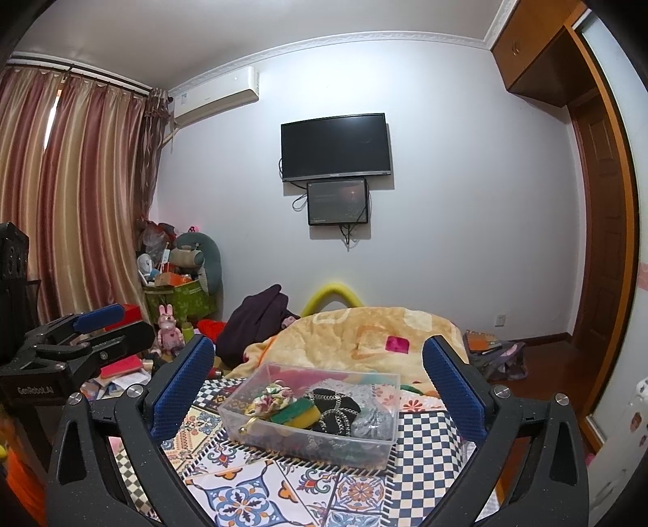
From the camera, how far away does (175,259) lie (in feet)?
5.92

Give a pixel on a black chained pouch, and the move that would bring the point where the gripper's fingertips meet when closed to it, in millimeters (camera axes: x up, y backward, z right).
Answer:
(336,410), offset (-180, -212, 30)

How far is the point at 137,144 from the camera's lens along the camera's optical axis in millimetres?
1628

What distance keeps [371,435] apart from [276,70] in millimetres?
2289

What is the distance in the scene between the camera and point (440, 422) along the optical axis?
0.33 meters

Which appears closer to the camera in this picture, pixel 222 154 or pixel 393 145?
pixel 393 145

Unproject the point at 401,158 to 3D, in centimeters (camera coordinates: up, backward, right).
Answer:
(74.1, -149.5, 57.1)

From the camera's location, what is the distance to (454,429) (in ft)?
1.04

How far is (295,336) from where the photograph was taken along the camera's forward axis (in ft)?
3.15

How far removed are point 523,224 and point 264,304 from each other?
71.94 inches

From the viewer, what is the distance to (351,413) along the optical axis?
0.34 m

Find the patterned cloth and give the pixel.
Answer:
[263, 487]

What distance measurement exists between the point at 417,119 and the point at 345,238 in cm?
100.7

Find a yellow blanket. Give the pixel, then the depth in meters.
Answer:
[365,333], 0.894 meters

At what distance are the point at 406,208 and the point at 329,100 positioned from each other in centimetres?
97.4

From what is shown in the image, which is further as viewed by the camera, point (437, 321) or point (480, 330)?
point (480, 330)

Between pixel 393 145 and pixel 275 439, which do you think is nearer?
pixel 275 439

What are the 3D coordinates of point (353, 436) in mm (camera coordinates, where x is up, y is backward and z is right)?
(-225, -280, 49)

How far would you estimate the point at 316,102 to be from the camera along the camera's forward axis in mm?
1552

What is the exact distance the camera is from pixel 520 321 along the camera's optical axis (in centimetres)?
145.7

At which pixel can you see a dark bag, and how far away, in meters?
(255, 320), 1.040 meters

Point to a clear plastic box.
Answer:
(235, 426)
